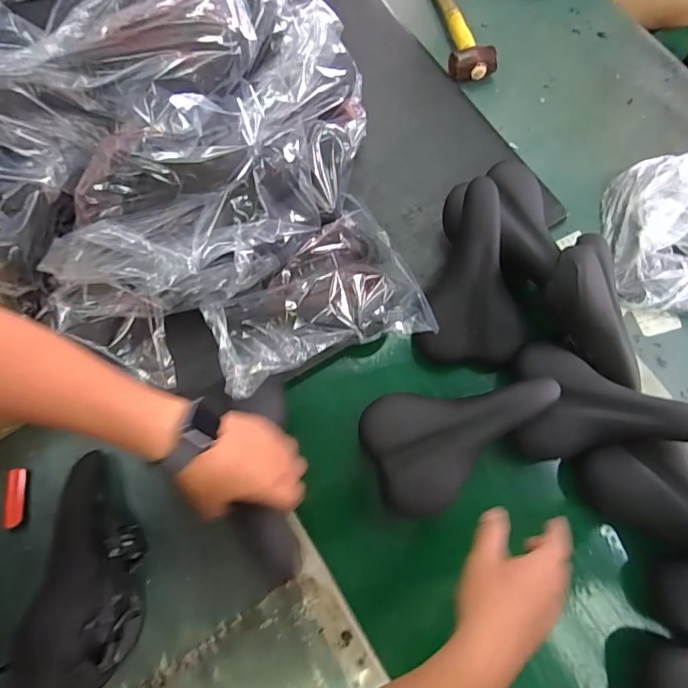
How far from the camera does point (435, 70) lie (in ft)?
2.679

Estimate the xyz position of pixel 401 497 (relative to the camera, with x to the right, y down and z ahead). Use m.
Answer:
(0.075, 0.194, 0.586)

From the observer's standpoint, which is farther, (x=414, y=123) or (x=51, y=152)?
(x=414, y=123)

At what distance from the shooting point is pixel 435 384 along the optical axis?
0.704 metres

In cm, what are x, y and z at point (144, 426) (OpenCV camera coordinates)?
(-17.5, 7.2, 42.3)

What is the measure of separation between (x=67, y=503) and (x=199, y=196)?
16.38 inches

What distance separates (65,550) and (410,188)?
69.2 centimetres

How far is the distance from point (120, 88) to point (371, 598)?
2.779ft

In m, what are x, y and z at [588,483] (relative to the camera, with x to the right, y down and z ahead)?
(0.354, 0.202, 0.646)

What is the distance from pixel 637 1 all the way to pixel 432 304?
3.099ft

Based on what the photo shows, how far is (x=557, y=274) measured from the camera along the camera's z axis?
583 millimetres

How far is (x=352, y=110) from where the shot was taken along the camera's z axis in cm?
73.6

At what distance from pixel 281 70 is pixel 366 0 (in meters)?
0.422

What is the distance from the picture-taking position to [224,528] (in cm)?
56.6

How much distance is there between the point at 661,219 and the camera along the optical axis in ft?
2.223

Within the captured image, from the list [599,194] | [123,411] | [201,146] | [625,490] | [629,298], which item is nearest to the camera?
[123,411]

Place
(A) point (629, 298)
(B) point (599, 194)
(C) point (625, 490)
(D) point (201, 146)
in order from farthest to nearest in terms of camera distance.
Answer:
(B) point (599, 194)
(A) point (629, 298)
(C) point (625, 490)
(D) point (201, 146)

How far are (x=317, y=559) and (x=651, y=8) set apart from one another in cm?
132.8

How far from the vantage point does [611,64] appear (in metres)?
0.842

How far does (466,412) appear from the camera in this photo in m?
0.577

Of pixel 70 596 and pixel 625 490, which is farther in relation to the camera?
pixel 625 490

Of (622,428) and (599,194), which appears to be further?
(599,194)

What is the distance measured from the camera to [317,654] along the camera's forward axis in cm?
58.0
